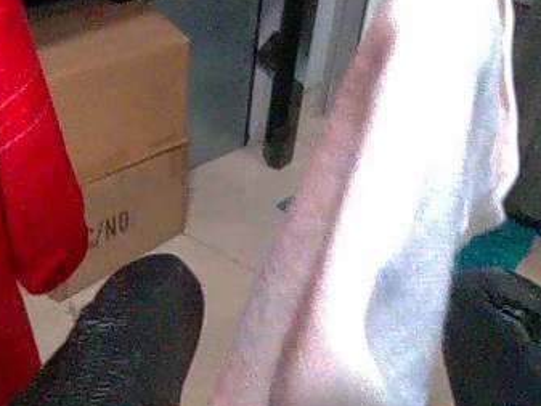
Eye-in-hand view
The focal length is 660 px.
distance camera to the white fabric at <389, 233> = 0.086 m
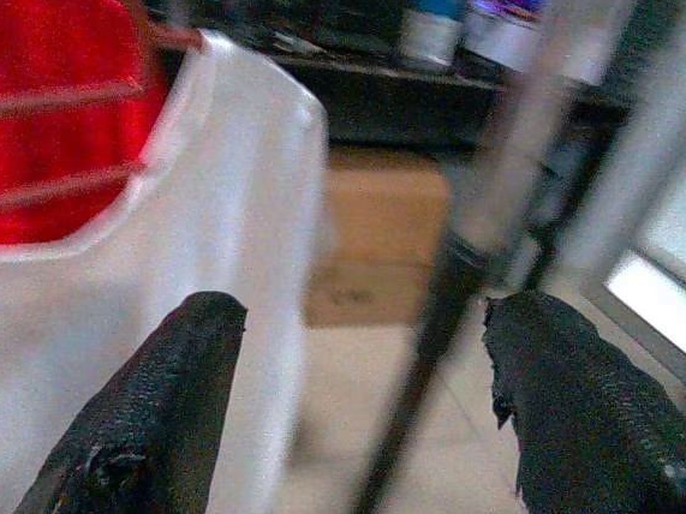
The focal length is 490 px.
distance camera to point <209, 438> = 0.080 m
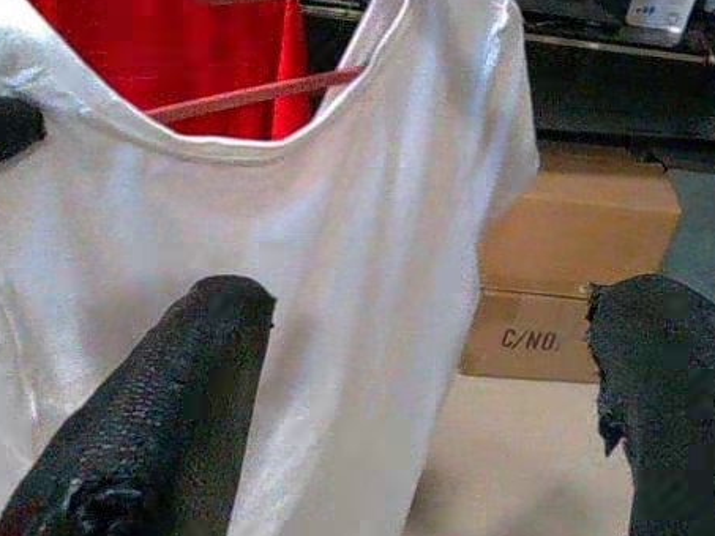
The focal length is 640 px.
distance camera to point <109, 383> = 0.072 m
